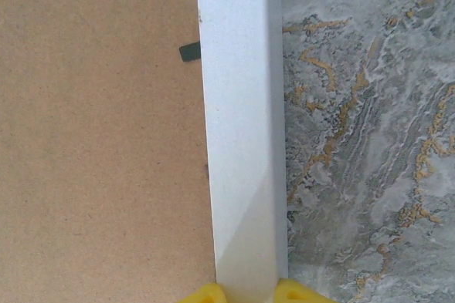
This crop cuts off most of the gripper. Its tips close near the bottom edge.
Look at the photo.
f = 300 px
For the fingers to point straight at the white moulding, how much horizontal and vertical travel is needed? Left: 0.2cm and up: 7.5cm
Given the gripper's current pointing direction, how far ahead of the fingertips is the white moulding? 2.1cm
